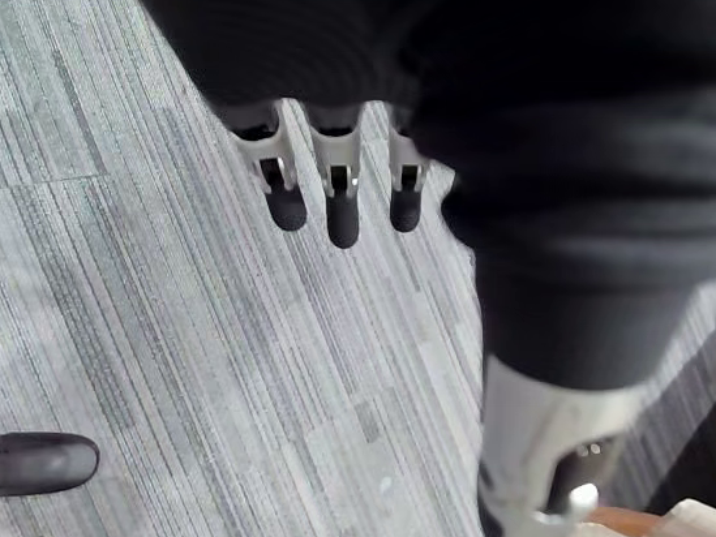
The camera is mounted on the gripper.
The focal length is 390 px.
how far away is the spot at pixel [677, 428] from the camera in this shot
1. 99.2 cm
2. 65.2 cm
1
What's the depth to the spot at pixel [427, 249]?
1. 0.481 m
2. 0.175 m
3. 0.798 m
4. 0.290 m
3
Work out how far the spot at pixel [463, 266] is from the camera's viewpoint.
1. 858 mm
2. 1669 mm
1
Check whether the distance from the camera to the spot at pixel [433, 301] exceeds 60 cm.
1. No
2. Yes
2
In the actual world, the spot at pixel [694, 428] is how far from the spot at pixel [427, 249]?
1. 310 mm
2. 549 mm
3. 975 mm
3
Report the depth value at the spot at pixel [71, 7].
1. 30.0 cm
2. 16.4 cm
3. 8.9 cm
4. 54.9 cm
4
